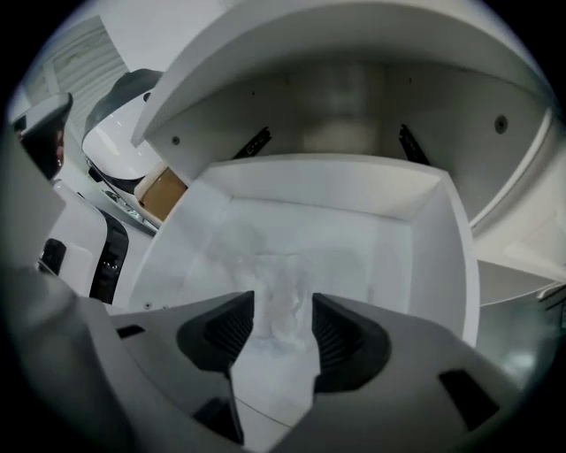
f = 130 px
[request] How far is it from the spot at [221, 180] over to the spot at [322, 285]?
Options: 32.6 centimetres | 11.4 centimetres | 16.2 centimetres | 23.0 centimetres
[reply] 23.0 centimetres
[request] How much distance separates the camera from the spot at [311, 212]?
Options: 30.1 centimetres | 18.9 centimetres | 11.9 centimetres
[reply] 18.9 centimetres
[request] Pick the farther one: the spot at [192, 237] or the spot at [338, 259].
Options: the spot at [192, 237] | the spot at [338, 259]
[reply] the spot at [192, 237]
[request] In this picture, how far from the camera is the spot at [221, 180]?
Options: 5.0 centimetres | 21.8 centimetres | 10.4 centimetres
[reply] 21.8 centimetres
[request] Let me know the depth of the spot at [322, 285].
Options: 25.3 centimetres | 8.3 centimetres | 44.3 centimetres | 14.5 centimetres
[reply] 14.5 centimetres
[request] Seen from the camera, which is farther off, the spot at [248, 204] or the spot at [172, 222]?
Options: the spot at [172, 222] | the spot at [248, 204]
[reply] the spot at [248, 204]
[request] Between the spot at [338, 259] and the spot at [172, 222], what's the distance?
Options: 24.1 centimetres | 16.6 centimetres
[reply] 24.1 centimetres
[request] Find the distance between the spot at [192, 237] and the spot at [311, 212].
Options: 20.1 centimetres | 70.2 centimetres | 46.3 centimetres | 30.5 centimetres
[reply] 20.1 centimetres
